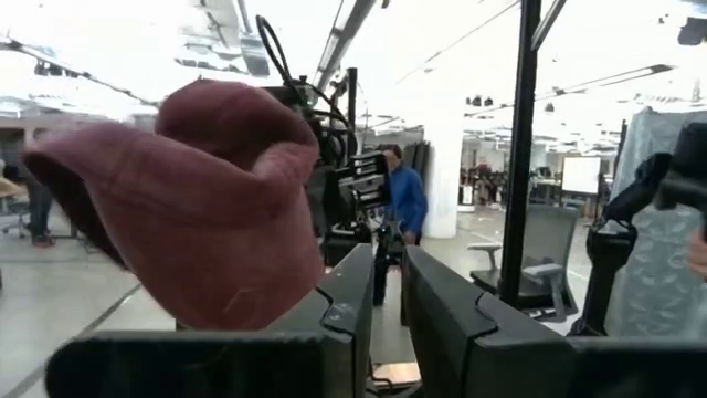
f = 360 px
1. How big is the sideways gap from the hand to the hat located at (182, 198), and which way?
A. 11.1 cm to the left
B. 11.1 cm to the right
A. 11.1 cm to the left
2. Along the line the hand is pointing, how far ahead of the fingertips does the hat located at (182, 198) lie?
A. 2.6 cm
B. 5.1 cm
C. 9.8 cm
C. 9.8 cm
